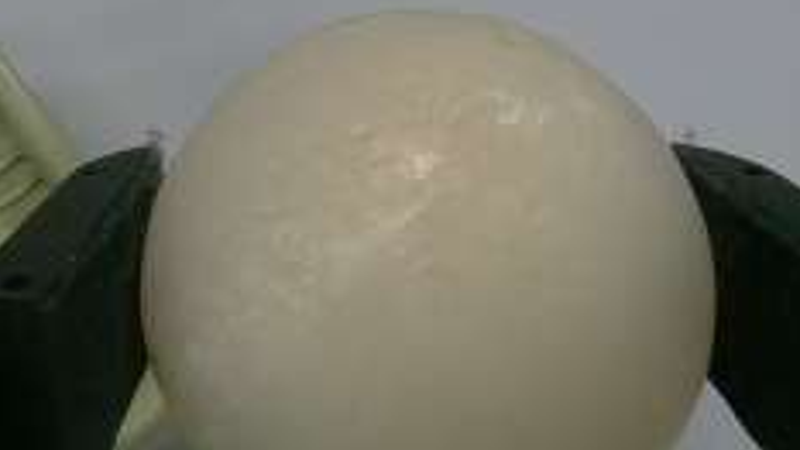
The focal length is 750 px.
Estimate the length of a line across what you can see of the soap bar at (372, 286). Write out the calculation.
Actual size ~ 6.1 cm
Edge pixels: (145, 286), (712, 286)
Size in the image = 712 - 145 = 567 px
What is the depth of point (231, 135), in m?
0.08
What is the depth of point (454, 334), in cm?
7.0
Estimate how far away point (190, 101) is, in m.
0.22
